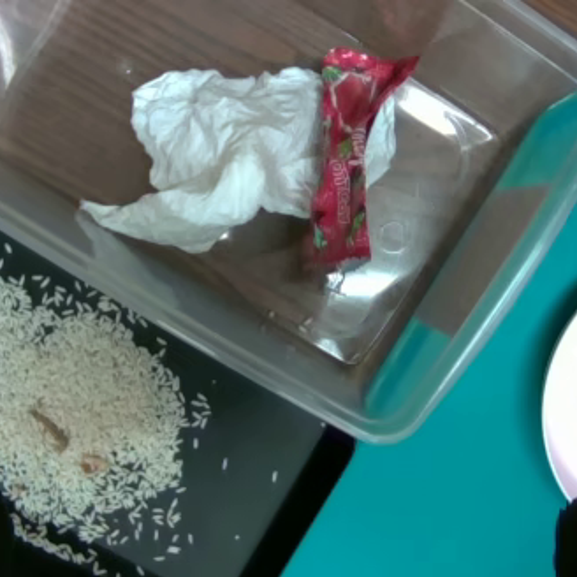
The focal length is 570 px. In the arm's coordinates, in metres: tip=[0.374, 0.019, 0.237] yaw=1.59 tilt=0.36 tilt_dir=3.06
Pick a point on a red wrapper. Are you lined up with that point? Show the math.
Red wrapper: at (361, 76)
Going straight down, the gripper lands at: (271, 357)
Gap right in the image ≈ 0.047 m
Gap up in the image ≈ 0.140 m
Image right, in the arm's axes = (cos(yaw), sin(yaw)) = (cos(1.59), sin(1.59)) = (-0.019, 1.000)
Image up, in the arm's axes = (-sin(yaw), cos(yaw)) = (-1.000, -0.019)
Move = gap right · image right + gap up · image up = 0.047 · (-0.019, 1.000) + 0.140 · (-1.000, -0.019) = (-0.141, 0.044) m
New position = tip + move = (0.374, 0.019) + (-0.141, 0.044) = (0.233, 0.063) m
Distance to move = √((-0.141)² + 0.044²) = 0.148 m
Lined up (within 0.02 m)? 0.148 ≥ 0.02, so no
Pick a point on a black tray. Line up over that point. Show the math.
Black tray: at (262, 433)
Going straight down, the gripper lands at: (271, 357)
Gap right in the image ≈ -0.003 m
Gap up in the image ≈ -0.060 m
Image right, in the arm's axes = (cos(yaw), sin(yaw)) = (cos(1.59), sin(1.59)) = (-0.019, 1.000)
Image up, in the arm's axes = (-sin(yaw), cos(yaw)) = (-1.000, -0.019)
Move = gap right · image right + gap up · image up = -0.003 · (-0.019, 1.000) + (-0.060) · (-1.000, -0.019) = (0.060, -0.002) m
New position = tip + move = (0.374, 0.019) + (0.060, -0.002) = (0.434, 0.017) m
Distance to move = √(0.060² + (-0.002)²) = 0.060 m
Lined up before the move (within 0.02 m)? 0.060 ≥ 0.02, so no
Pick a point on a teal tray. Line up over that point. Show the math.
Teal tray: at (423, 555)
Going straight down, the gripper lands at: (271, 357)
Gap right in the image ≈ 0.096 m
Gap up in the image ≈ -0.137 m
Image right, in the arm's axes = (cos(yaw), sin(yaw)) = (cos(1.59), sin(1.59)) = (-0.019, 1.000)
Image up, in the arm's axes = (-sin(yaw), cos(yaw)) = (-1.000, -0.019)
Move = gap right · image right + gap up · image up = 0.096 · (-0.019, 1.000) + (-0.137) · (-1.000, -0.019) = (0.135, 0.099) m
New position = tip + move = (0.374, 0.019) + (0.135, 0.099) = (0.509, 0.118) m
Distance to move = √(0.135² + 0.099²) = 0.167 m
Lined up before the move (within 0.02 m)? 0.167 ≥ 0.02, so no
